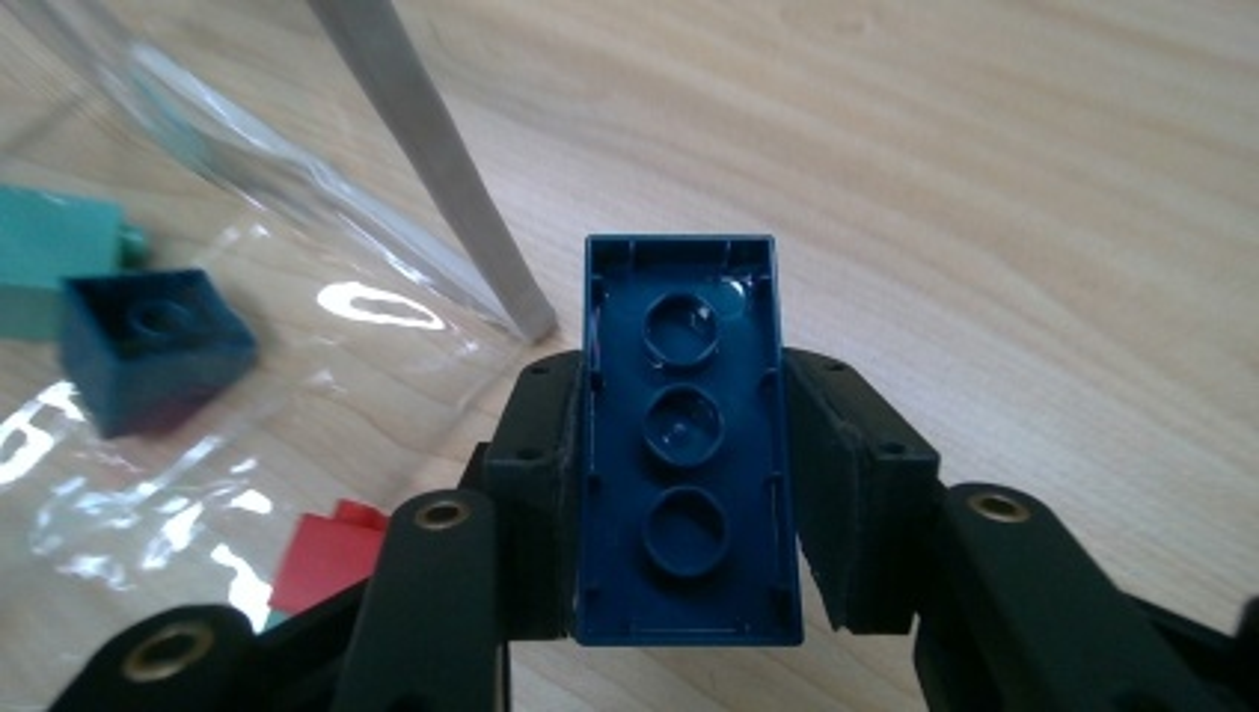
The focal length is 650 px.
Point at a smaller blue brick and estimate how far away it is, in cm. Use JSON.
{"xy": [158, 348], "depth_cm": 15.7}
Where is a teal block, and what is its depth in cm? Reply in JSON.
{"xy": [66, 235], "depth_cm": 17.3}
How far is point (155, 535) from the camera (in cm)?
16.2
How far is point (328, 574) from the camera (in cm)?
12.3
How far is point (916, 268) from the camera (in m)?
0.176
